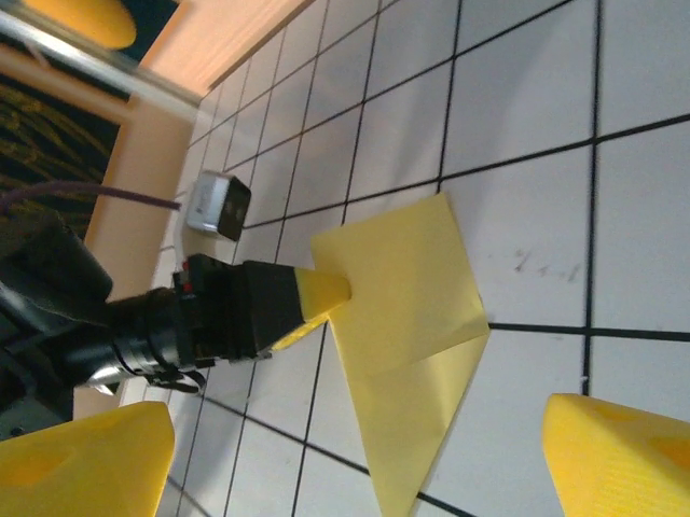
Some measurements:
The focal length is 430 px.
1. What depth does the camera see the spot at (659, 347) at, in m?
0.178 m
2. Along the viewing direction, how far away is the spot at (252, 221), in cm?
50.3 cm
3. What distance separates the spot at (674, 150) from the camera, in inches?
7.6 in
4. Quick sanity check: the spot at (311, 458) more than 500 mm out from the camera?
No
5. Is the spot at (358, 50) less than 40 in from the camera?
Yes
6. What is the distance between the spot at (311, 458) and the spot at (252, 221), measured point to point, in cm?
28.1 cm
